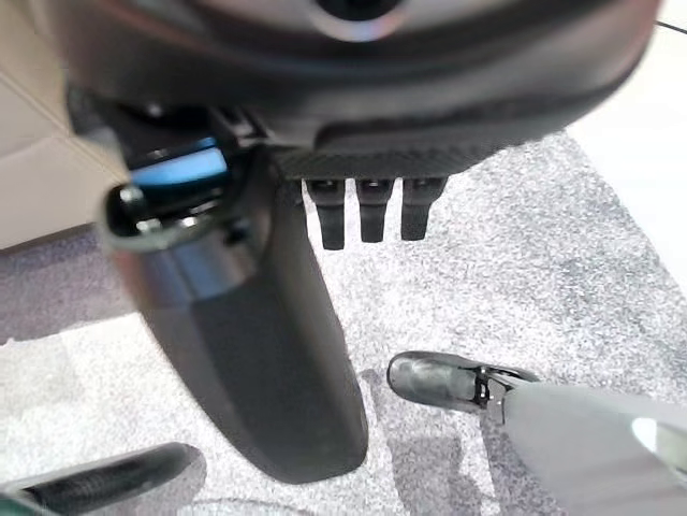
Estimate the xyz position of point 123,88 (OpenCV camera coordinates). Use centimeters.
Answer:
(-3.3, -2.7, 5.0)

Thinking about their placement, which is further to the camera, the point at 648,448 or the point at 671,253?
the point at 671,253

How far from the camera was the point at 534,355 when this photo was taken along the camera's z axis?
42.5 centimetres

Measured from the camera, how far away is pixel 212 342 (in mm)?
61

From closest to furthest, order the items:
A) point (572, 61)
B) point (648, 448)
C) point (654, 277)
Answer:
point (572, 61)
point (648, 448)
point (654, 277)

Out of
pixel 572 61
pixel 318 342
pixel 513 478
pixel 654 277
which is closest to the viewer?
pixel 572 61

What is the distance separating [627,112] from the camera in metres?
0.521

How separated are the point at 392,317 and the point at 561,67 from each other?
1.367 feet

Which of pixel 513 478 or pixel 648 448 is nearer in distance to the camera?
pixel 648 448

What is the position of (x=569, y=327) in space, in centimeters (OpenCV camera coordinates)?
(30.4, 8.0, 43.1)

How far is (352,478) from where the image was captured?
0.400 meters

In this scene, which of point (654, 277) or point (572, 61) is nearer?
point (572, 61)

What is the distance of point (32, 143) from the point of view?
310 millimetres

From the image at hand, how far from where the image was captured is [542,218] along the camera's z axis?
0.473 meters

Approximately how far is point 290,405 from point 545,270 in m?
0.482

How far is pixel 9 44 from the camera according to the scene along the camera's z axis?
10.03 inches

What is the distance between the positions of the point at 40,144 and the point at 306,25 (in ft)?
1.319

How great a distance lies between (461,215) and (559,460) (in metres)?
0.354

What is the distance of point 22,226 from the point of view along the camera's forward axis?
1.304 ft

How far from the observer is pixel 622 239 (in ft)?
1.498

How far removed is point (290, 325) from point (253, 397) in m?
0.018

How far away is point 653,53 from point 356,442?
2.683 feet

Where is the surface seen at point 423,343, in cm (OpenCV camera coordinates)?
(11.2, 10.4, 44.0)
